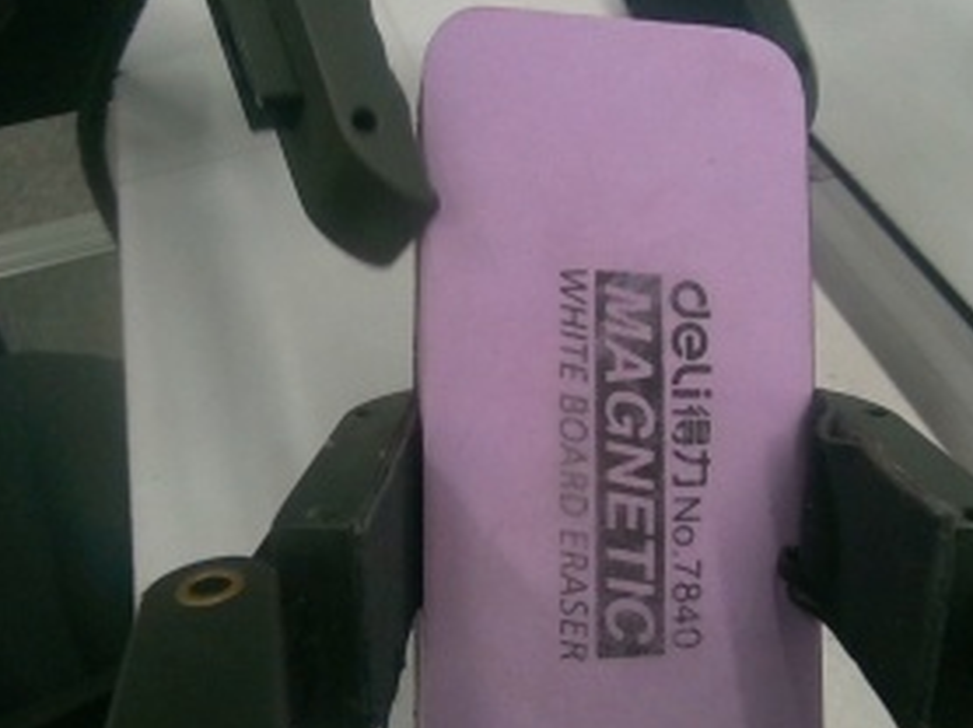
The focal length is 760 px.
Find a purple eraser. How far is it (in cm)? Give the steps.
Position in the image: (621, 663)
Endpoints: (425, 419), (803, 416)
Apparent size = sqrt((803 - 425)^2 + (419 - 416)^2) = 378 px
Actual size: about 4.4 cm
Depth = focal length * actual size / apparent size = 760 * 4.4 / 378 = 8.8 cm
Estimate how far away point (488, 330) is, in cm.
8.5
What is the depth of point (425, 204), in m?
0.08
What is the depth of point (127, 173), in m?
0.25
